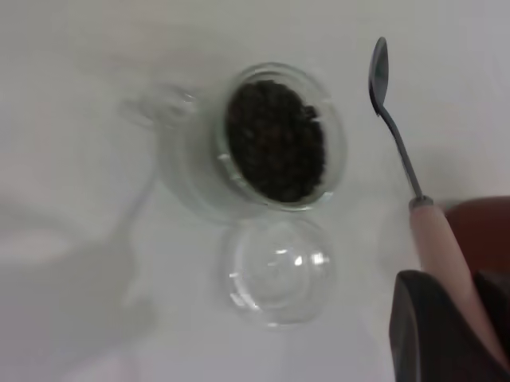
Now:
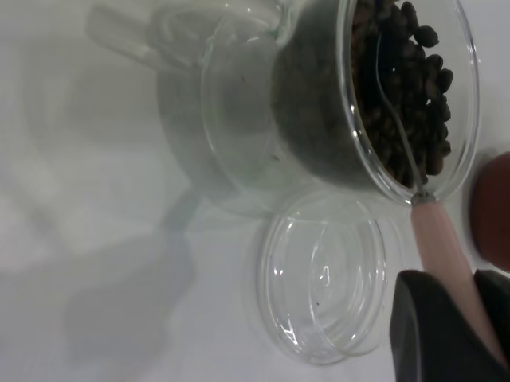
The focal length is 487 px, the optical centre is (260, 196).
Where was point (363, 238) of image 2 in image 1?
[316, 244]
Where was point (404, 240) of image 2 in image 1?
[358, 252]
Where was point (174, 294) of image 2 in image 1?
[160, 256]
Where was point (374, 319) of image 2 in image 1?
[323, 306]
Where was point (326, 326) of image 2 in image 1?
[277, 301]
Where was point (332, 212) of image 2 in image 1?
[287, 221]
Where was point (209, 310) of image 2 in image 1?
[183, 271]
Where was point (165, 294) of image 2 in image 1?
[154, 255]
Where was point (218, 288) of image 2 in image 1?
[191, 258]
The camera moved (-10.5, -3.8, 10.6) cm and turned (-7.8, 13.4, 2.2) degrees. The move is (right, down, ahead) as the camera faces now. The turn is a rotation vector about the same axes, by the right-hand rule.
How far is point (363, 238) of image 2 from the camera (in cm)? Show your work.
Match in image 1: (316, 244)
Lens distortion: small
Without the rotation = (316, 244) rotated by (7.8, -13.4, -2.2) degrees = (202, 177)
Disparity in x = 202 - 363 = -161 px
Pixels from centre = 202 - 260 = -58 px
Depth = (focal length * move right - pixels from centre * move ahead) / disparity = (487 * (-10.5) - (-58) * 10.6) / (-161) = (-5113.5 - (-614.8)) / (-161) = -4498.7 / (-161) = 27.9 cm
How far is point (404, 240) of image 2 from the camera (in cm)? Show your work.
Match in image 1: (358, 252)
Lens distortion: small
Without the rotation = (358, 252) rotated by (7.8, -13.4, -2.2) degrees = (243, 183)
Disparity in x = 243 - 404 = -161 px
Pixels from centre = 243 - 260 = -17 px
Depth = (focal length * move right - pixels from centre * move ahead) / disparity = (487 * (-10.5) - (-17) * 10.6) / (-161) = (-5113.5 - (-180.2)) / (-161) = -4933.3 / (-161) = 30.6 cm
